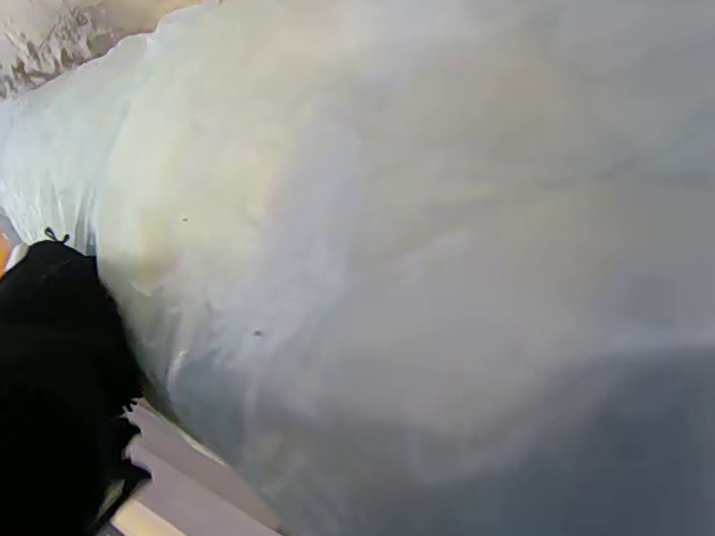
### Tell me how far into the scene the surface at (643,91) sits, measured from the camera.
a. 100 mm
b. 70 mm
b

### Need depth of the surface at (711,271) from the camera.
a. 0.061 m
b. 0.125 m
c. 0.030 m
a

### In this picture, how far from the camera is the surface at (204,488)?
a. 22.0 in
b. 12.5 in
a

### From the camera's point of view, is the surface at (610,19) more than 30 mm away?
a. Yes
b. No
a

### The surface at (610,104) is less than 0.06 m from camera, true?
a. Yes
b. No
b

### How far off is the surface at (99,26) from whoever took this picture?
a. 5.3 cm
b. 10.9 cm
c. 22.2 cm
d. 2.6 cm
c

